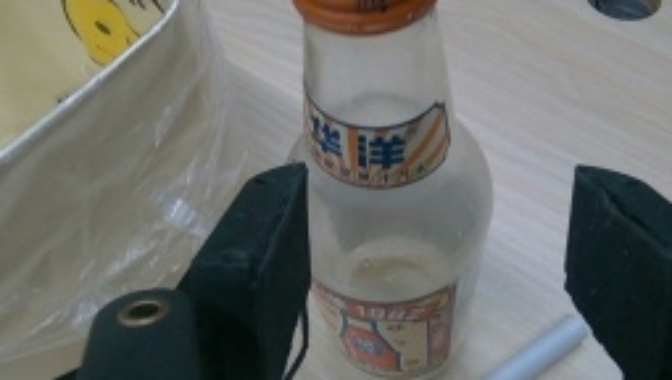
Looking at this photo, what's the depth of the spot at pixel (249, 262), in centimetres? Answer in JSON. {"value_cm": 7.2}
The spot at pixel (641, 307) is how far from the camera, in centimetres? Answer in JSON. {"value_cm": 7.4}
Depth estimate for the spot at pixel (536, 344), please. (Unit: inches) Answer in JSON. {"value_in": 9.8}
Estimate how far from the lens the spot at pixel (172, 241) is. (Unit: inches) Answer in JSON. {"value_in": 8.5}
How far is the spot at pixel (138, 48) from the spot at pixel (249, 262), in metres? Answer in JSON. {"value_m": 0.126}
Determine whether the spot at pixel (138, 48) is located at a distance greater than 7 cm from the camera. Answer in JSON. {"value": true}
